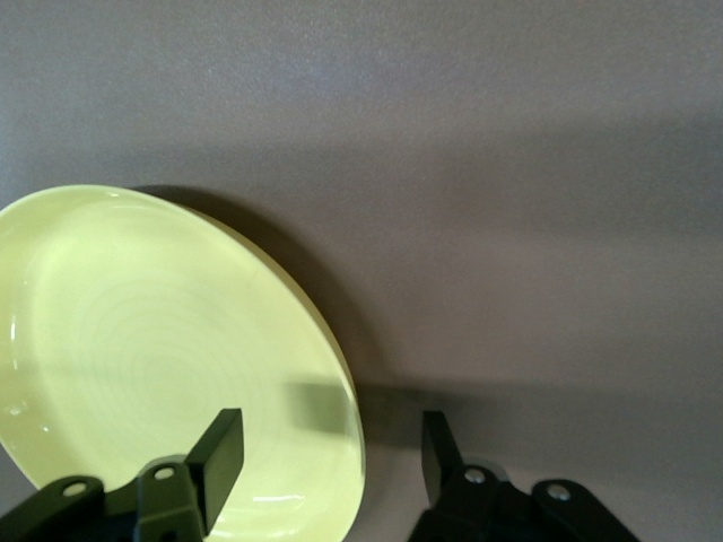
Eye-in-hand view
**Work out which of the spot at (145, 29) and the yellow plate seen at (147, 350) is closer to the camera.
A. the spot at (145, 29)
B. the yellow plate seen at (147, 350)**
A.

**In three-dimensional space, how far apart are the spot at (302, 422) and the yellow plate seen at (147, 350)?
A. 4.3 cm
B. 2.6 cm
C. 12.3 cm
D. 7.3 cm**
D.

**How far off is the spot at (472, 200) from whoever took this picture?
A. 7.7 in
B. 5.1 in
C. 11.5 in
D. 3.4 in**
B.

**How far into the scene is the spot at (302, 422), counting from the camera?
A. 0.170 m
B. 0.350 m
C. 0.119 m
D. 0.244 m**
A.

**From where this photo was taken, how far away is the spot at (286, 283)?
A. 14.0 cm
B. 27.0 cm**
A.

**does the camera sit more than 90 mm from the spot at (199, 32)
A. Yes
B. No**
A.

